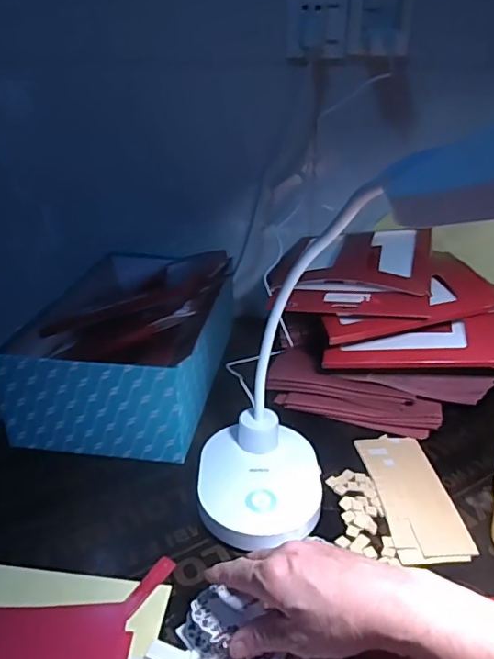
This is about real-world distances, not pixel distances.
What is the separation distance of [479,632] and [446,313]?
395 mm

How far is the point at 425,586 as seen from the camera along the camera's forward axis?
31.5cm

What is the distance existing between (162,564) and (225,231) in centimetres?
58.4

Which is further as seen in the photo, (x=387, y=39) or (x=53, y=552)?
(x=387, y=39)

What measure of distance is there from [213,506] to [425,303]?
1.105 feet

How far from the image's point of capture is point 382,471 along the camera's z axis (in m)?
0.541

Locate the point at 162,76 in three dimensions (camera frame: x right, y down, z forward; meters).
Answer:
(-0.133, -0.397, 0.824)

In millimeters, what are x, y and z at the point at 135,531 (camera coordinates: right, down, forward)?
(-103, 187, 482)

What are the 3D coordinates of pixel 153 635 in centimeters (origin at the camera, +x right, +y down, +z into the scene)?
(-7.1, 23.2, 39.5)

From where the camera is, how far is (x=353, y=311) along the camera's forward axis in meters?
0.631

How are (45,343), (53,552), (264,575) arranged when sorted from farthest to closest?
(45,343) → (53,552) → (264,575)

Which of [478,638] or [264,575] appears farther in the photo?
[264,575]

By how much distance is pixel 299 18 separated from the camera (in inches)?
27.93

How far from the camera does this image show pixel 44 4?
2.350 ft

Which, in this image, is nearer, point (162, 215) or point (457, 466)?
point (457, 466)

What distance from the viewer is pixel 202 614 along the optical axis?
38.9 centimetres

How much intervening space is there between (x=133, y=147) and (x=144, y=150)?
2.0 centimetres

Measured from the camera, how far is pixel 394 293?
24.83 inches

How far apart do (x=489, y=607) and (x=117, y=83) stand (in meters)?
0.812

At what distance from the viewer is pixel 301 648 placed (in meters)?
0.328

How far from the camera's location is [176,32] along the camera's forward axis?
0.803 metres

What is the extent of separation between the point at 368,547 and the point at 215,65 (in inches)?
28.73

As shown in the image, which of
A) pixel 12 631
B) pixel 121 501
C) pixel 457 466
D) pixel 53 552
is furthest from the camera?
pixel 457 466
